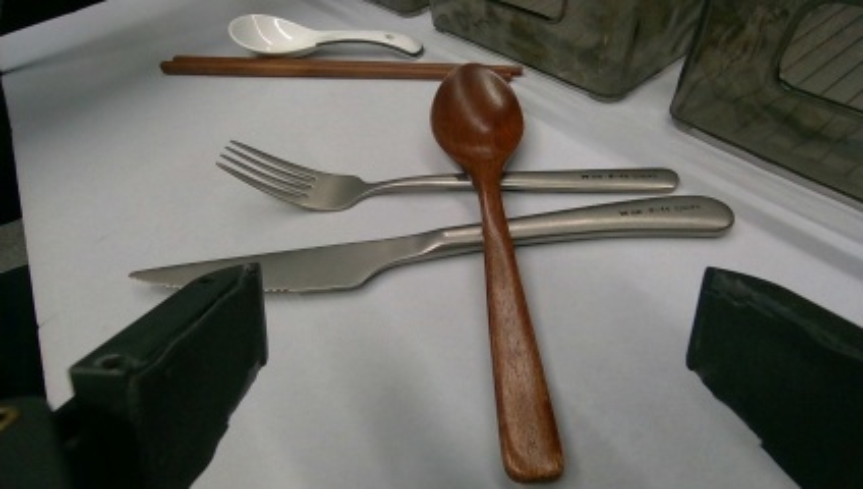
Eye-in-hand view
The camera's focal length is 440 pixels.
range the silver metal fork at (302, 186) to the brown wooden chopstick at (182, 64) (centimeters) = 18.6
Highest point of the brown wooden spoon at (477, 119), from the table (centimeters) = 2.4
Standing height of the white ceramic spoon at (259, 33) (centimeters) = 2.0
